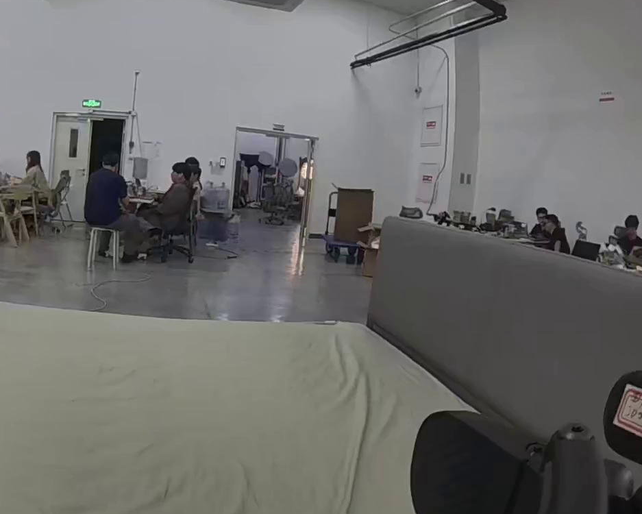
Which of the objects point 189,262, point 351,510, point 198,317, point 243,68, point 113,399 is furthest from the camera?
point 243,68

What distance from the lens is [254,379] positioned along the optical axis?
1177mm

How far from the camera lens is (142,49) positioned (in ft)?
19.39

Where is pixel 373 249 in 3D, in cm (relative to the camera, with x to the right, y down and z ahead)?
(70.2, -9.6, 521.0)

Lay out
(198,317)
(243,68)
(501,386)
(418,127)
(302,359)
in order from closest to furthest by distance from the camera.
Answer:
1. (501,386)
2. (302,359)
3. (198,317)
4. (243,68)
5. (418,127)

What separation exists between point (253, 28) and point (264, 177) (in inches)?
120.02

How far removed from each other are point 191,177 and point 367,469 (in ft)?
13.87

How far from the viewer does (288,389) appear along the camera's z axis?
1.15 metres

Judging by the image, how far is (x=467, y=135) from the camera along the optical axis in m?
7.73

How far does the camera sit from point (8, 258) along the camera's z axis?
10.814 feet

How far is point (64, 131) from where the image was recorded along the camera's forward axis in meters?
5.64

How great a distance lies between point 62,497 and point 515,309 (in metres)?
1.20

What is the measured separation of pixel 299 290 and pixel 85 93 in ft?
17.25

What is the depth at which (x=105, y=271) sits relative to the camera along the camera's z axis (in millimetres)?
3711

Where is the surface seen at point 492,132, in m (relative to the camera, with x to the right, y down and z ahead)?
(3.679, -2.382, 7.542)

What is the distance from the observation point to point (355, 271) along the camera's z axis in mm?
5778

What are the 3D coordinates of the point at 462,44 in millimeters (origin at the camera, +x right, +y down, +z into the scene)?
(3314, -4257, 7352)

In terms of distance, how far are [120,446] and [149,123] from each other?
266.87 inches

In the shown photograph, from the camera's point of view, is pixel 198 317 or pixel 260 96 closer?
pixel 198 317

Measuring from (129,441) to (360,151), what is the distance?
313.90 inches

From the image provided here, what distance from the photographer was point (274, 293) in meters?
4.11

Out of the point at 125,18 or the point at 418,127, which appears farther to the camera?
the point at 418,127

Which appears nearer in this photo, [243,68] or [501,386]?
[501,386]
